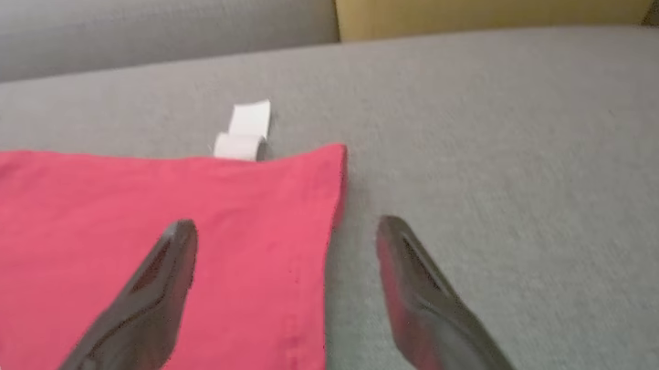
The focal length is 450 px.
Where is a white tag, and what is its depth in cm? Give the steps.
Location: (236, 148)
Endpoints: (214, 144), (259, 148)
Apparent size = √((259 − 214)² + (148 − 144)²) = 45 px
True size ≈ 2.7 cm
Depth = focal length × true size / apparent size = 450 × 2.7 / 45 = 27.0 cm
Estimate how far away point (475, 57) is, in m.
0.33
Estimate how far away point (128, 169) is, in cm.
26.4
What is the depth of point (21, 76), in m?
0.51
